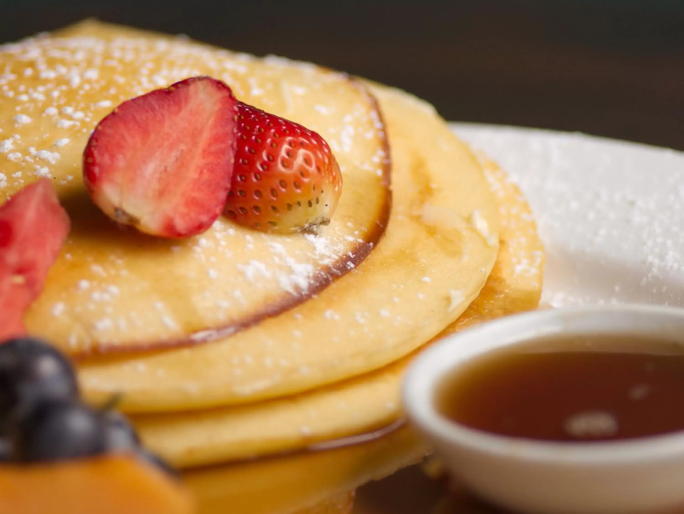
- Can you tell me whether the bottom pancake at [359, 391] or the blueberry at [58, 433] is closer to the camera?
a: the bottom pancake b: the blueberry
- b: the blueberry
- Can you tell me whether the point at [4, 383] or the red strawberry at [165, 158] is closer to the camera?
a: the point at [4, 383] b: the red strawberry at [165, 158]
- a: the point at [4, 383]
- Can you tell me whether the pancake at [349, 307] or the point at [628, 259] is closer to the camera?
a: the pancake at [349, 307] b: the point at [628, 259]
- a: the pancake at [349, 307]
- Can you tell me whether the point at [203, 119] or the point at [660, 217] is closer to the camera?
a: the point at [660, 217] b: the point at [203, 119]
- b: the point at [203, 119]
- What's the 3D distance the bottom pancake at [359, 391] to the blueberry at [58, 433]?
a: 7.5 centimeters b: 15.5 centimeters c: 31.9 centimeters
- a: 7.5 centimeters
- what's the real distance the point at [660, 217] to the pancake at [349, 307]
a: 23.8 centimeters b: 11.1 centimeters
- b: 11.1 centimeters
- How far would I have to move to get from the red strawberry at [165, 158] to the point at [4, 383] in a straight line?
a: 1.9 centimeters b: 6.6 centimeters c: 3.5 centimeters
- b: 6.6 centimeters
